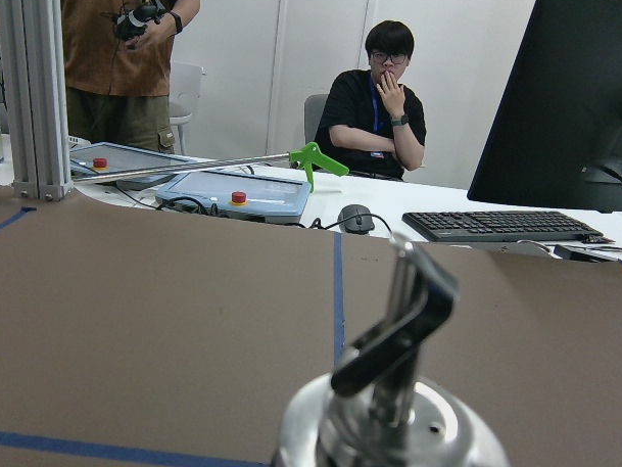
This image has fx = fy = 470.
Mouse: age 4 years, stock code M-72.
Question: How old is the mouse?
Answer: 4 years

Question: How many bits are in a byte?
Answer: Eight

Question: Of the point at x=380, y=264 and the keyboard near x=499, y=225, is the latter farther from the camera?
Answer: yes

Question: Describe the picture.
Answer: A blurred metal gripper part sits above a brown surface marked with blue tape, with a white desk holding computer equipment behind it, one person seated with a hand over their mouth and another standing at the left.

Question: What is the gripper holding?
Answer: Nothing that can be seen

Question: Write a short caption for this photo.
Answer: A robot workspace with a taped brown surface in front of a desk and two people.

